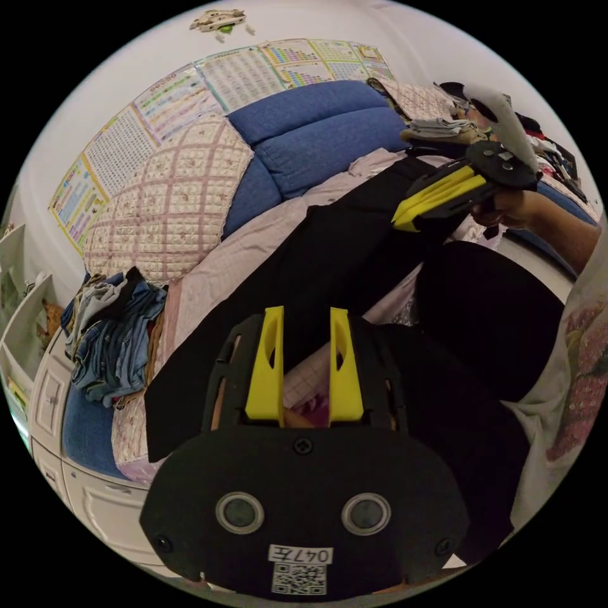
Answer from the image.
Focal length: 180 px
The estimated depth of pixel 190,171 from the camera is 64.4 cm.
The distance from the camera to pixel 379,320 is 31.5 cm.
The image puts pixel 323,361 at a depth of 29.9 cm.
Pixel 310,229 sits 54.7 cm from the camera.
Between pixel 452,266 and pixel 158,253, the lens is nearest to pixel 452,266.
The camera's distance to pixel 220,179 comes out to 71.6 cm.
Pixel 158,253 and pixel 452,266 are 119.9 cm apart.
